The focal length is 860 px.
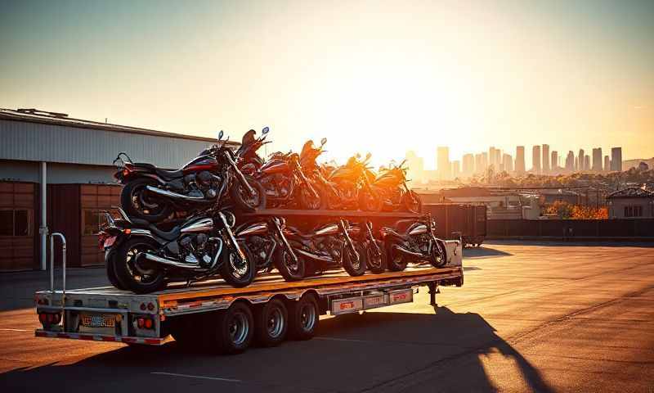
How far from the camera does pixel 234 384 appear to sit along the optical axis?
11.3 m

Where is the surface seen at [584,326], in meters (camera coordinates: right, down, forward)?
(5.23, 2.63, 17.36)

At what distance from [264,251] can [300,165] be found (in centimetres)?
252

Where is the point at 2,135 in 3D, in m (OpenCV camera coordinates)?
(-14.12, -2.65, 37.31)

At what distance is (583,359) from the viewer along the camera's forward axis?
1325 cm

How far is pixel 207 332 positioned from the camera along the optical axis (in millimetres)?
13453

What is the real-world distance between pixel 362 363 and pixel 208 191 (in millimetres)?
4004

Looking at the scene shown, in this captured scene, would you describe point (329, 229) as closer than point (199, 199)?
No

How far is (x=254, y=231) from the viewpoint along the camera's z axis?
15.4 meters

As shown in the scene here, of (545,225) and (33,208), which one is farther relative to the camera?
(545,225)

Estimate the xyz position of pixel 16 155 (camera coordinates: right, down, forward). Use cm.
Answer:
(-1374, -183, 3794)

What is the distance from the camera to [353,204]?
19078 millimetres

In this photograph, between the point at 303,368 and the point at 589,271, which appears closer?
the point at 303,368

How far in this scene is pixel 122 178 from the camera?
13828mm

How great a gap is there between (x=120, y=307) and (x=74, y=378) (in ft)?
4.00

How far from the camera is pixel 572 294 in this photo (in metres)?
24.8

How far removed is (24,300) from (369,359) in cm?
1429

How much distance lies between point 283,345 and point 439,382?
4192 millimetres

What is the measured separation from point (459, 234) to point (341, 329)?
29.3ft

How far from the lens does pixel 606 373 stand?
1207cm

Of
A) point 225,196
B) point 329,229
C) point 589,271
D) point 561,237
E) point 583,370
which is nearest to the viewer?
point 583,370

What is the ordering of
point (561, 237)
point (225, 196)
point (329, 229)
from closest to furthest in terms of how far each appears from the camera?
point (225, 196)
point (329, 229)
point (561, 237)

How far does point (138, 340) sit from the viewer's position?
40.0 feet
